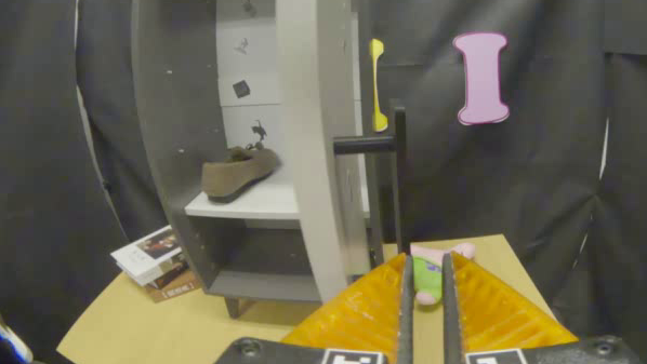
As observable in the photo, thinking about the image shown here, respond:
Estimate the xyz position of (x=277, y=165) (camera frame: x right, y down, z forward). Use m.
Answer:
(-0.108, -0.040, 0.820)

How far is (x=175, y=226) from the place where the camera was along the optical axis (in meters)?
0.612

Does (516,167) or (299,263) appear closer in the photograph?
(299,263)

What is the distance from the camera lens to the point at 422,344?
0.609 m

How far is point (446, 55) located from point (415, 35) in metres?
0.118

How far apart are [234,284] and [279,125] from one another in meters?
0.420

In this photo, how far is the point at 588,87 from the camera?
2.810ft

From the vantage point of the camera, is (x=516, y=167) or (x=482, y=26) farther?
(x=516, y=167)

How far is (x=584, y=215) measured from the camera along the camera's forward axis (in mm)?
1038

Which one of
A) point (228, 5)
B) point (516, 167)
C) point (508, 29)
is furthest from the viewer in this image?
point (516, 167)

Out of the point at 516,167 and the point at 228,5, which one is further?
the point at 516,167

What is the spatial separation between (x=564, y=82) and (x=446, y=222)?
0.669m

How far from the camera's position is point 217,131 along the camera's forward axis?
2.617 feet

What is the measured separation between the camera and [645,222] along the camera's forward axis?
0.737 metres

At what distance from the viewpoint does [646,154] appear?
0.700 meters

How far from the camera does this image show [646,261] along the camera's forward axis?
731 mm

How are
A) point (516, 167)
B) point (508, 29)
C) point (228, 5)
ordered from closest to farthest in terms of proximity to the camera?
1. point (228, 5)
2. point (508, 29)
3. point (516, 167)

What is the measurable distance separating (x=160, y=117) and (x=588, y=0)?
122.6 cm

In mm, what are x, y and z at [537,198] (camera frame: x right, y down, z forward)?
(717, 86, 1056)

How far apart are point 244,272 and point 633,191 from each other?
112.5 cm

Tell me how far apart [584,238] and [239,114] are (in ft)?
4.205

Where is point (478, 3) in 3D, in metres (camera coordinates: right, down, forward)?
(0.433, -0.607, 0.843)

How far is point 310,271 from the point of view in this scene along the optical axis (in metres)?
0.754
